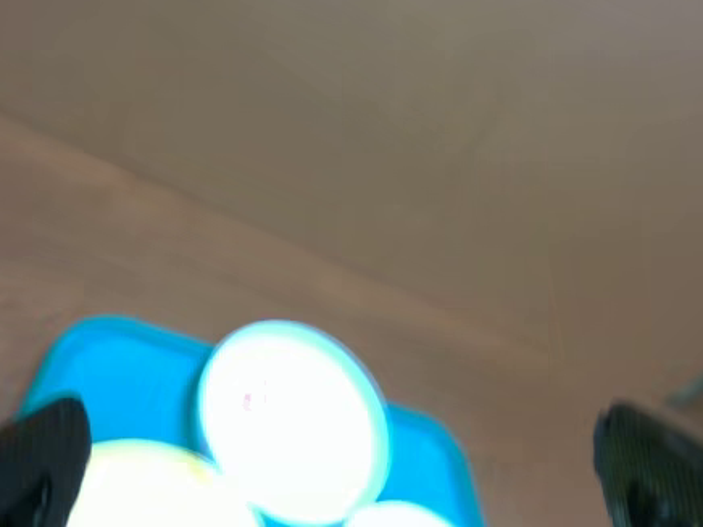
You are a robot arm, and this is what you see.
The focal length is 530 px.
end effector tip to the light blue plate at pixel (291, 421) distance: 397 mm
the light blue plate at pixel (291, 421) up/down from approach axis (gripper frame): down: 281 mm
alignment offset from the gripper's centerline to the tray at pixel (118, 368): left: 184 mm, down: 210 mm
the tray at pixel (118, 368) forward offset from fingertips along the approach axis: 265 mm
